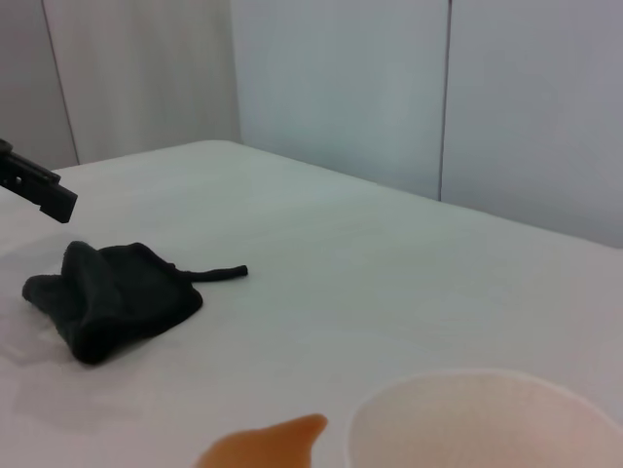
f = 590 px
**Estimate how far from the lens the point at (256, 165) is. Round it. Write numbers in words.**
Seventy-one centimetres

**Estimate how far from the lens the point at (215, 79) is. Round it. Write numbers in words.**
One hundred nine centimetres

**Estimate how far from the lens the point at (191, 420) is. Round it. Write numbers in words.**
Twenty-eight centimetres

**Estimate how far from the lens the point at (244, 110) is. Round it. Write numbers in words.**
Eighty-five centimetres

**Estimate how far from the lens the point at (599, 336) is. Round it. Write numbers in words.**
Thirty-four centimetres

